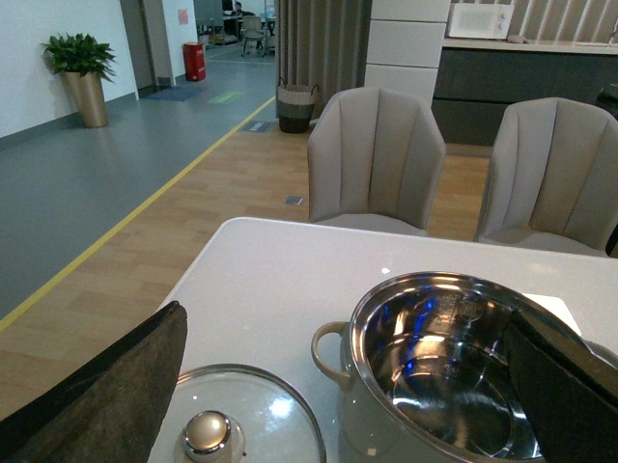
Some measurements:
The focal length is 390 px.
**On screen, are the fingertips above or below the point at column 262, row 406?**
The fingertips appear above the point at column 262, row 406 in the image.

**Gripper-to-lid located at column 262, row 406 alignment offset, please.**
6.5 centimetres to the left and 34.2 centimetres down, roughly.

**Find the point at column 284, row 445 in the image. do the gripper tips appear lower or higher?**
The gripper tips are higher in the image.

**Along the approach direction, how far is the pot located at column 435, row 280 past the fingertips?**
29.0 centimetres from the fingertips.

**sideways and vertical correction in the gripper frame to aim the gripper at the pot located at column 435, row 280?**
To line the gripper up with the pot located at column 435, row 280 in its own frame, it should move 14.1 centimetres to the right and 20.1 centimetres down.

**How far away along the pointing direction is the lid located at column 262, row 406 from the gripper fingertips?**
The lid located at column 262, row 406: 22.4 centimetres.

